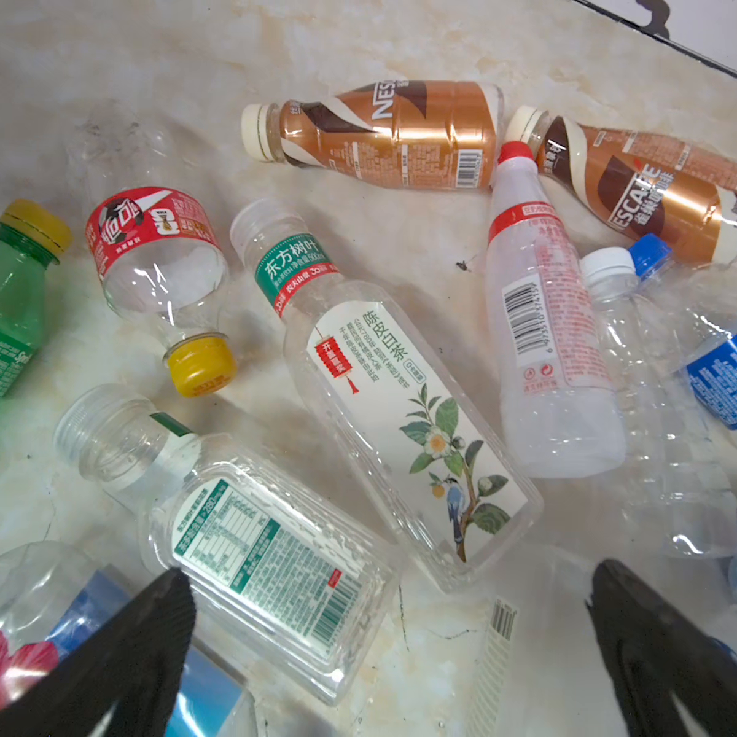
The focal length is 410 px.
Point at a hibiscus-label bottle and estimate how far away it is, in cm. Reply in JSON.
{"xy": [451, 489], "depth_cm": 17.2}
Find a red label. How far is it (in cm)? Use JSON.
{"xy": [144, 216], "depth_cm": 20.2}
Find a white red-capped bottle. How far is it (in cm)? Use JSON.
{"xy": [561, 416], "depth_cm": 18.7}
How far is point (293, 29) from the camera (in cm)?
33.6
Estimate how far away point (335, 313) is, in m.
0.197
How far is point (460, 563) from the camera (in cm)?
16.5
